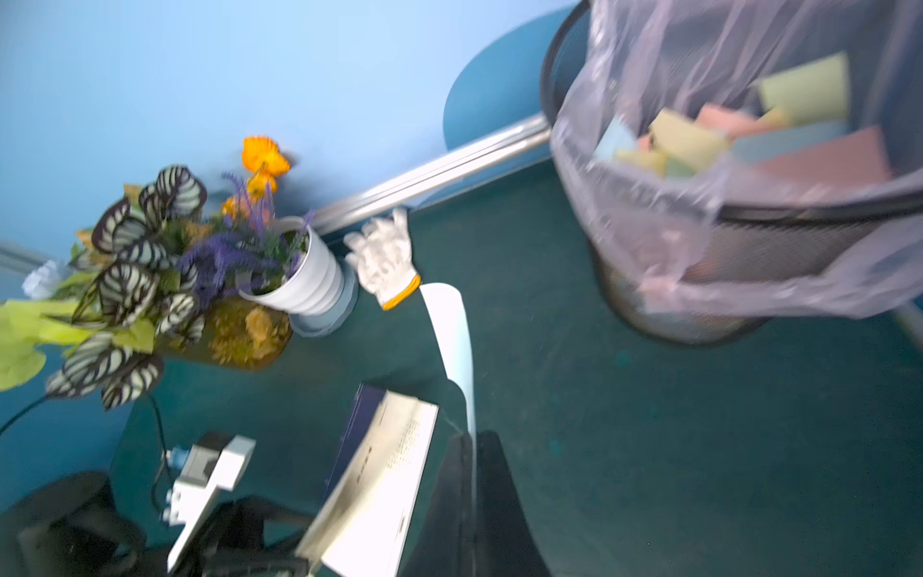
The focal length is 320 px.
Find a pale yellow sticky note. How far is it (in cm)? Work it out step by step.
Position in the image: (809, 89)
Endpoints: (800, 66), (818, 122)
Apparent span = √((818 - 800)² + (122 - 66)²) = 59 px
True span ≈ 4.4 cm
Distance from the camera = focal length · true span / apparent span = 320 · 4.4 / 59 = 23.9 cm
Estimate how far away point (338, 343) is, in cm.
53.5
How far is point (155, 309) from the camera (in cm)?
36.0
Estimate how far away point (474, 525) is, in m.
0.068
